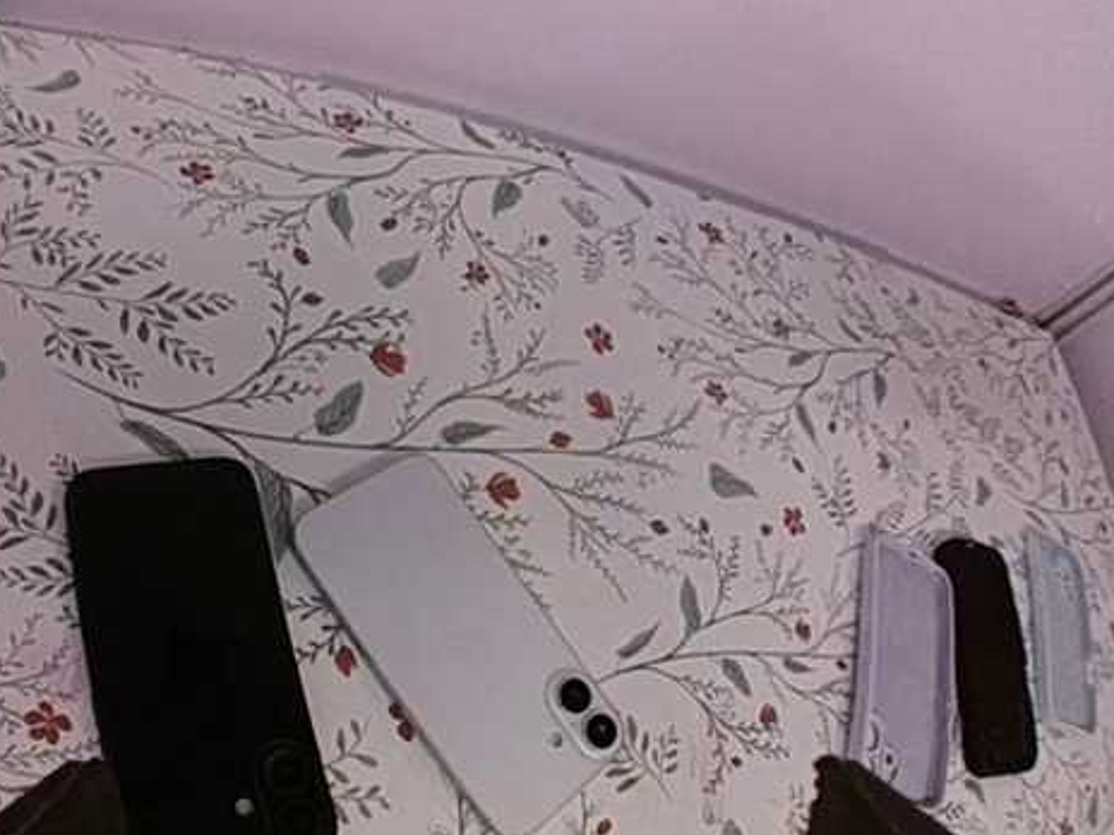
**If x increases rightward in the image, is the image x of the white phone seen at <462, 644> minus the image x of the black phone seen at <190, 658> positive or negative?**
positive

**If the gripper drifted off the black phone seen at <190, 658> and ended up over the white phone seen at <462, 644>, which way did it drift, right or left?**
right

